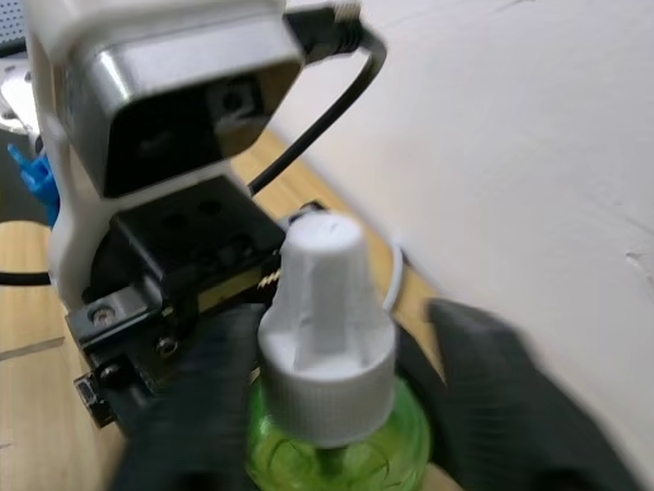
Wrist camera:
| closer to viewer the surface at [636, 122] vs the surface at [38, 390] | The surface at [636, 122]. |
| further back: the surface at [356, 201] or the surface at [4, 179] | The surface at [356, 201]. |
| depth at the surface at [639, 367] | 0.25 meters. |
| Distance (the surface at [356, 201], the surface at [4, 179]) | 0.32 meters. |
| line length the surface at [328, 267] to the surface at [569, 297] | 0.24 meters. |
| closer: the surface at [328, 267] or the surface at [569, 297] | The surface at [328, 267]. |
